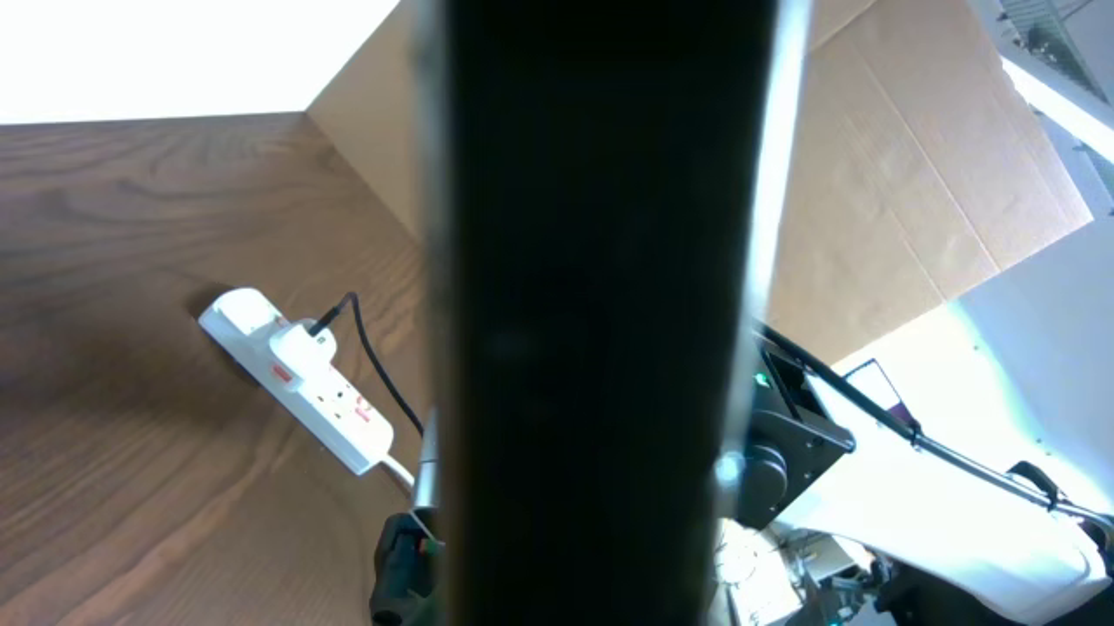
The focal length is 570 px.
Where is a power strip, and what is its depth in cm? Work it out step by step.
Position in the image: (284, 357)
Edges: (227, 293), (389, 447)
Size in the image = sqrt((389 - 227)^2 + (447 - 293)^2) = 224 px
True size: about 20.5 cm
Depth = focal length * true size / size in the image = 570 * 20.5 / 224 = 52.2 cm
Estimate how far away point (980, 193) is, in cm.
74.0
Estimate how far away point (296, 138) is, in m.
0.800
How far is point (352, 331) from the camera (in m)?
0.653
